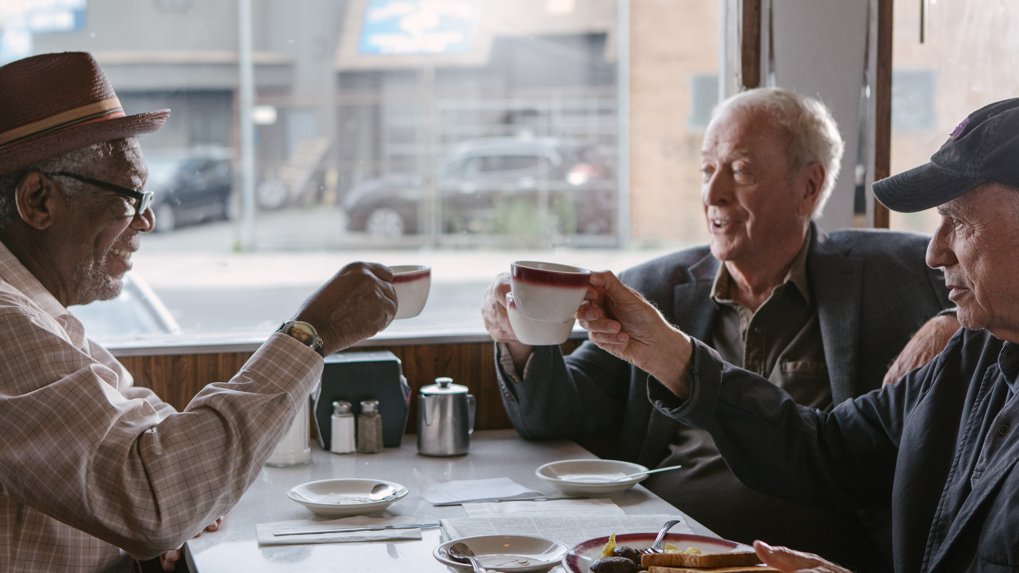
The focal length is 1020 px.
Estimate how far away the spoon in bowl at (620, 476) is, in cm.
204.7
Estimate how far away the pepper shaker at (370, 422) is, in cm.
242.0
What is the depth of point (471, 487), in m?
2.04
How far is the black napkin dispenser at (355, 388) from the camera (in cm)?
245.1
